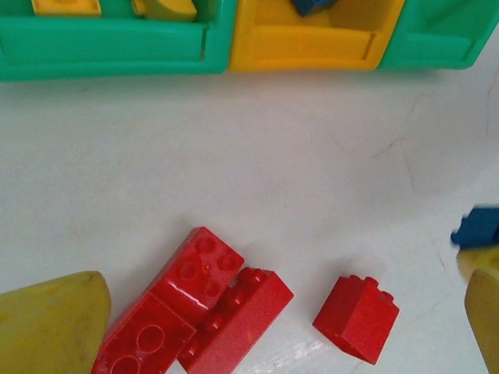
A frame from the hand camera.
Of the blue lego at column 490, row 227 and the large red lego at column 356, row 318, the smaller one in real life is the blue lego.
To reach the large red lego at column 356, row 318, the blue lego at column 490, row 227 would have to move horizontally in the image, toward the left.
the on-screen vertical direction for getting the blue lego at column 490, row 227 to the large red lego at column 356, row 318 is down
